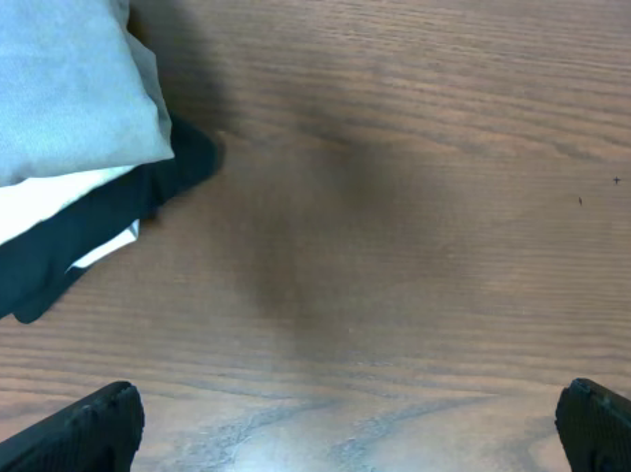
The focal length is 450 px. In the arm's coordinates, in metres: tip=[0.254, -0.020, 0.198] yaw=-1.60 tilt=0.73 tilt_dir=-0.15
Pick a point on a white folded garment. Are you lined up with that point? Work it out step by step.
White folded garment: at (14, 210)
Going straight down, the gripper lands at: (315, 381)
Offset right in the picture ≈ -0.137 m
Offset up in the picture ≈ 0.073 m
Picture right, in the arm's axes = (cos(yaw), sin(yaw)) = (cos(-1.60), sin(-1.60)) = (-0.029, -1.000)
Picture up, in the arm's axes = (-sin(yaw), cos(yaw)) = (1.000, -0.029)
Move = offset right × picture right + offset up × picture up = -0.137 × (-0.029, -1.000) + 0.073 × (1.000, -0.029) = (0.077, 0.135) m
Goal = tip + move = (0.254, -0.020) + (0.077, 0.135) = (0.331, 0.115) m
Distance to move = √(0.077² + 0.135²) = 0.155 m
Lined up (within 0.02 m)? 0.155 ≥ 0.02, so no
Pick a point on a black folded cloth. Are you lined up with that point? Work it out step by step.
Black folded cloth: at (63, 253)
Going straight down, the gripper lands at: (315, 381)
Offset right in the picture ≈ -0.130 m
Offset up in the picture ≈ 0.062 m
Picture right, in the arm's axes = (cos(yaw), sin(yaw)) = (cos(-1.60), sin(-1.60)) = (-0.029, -1.000)
Picture up, in the arm's axes = (-sin(yaw), cos(yaw)) = (1.000, -0.029)
Move = offset right × picture right + offset up × picture up = -0.130 × (-0.029, -1.000) + 0.062 × (1.000, -0.029) = (0.066, 0.128) m
Goal = tip + move = (0.254, -0.020) + (0.066, 0.128) = (0.320, 0.108) m
Distance to move = √(0.066² + 0.128²) = 0.144 m
Lined up (within 0.02 m)? 0.144 ≥ 0.02, so no
